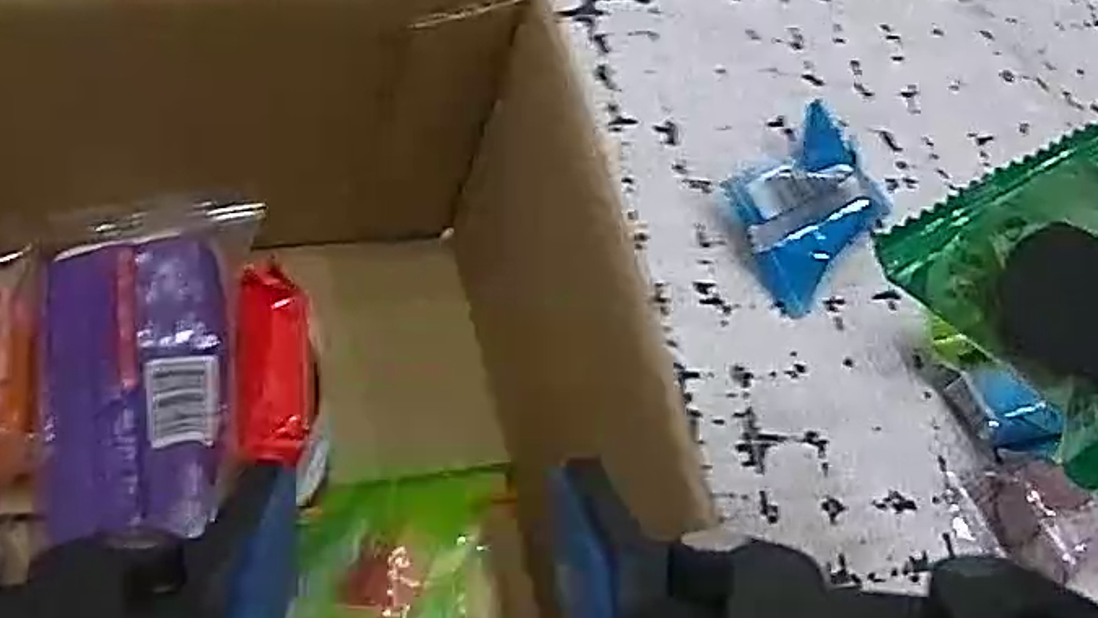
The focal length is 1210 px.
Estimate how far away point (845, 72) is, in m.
0.412
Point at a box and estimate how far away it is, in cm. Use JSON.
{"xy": [417, 137], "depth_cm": 29.5}
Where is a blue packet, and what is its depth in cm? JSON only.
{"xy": [806, 204], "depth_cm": 33.9}
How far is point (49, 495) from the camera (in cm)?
24.5
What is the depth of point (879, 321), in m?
0.349
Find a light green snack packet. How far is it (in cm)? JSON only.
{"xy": [949, 254], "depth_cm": 17.1}
